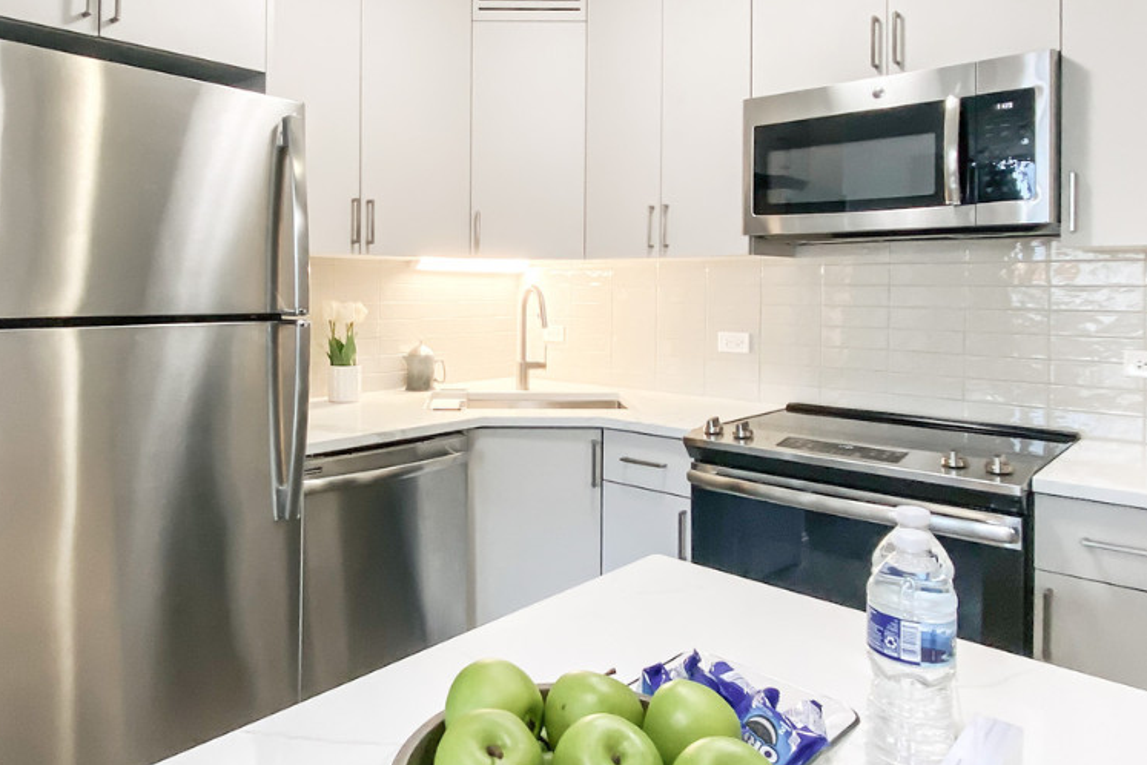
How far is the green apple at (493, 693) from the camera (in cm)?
67.9
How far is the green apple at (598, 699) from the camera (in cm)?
67.3
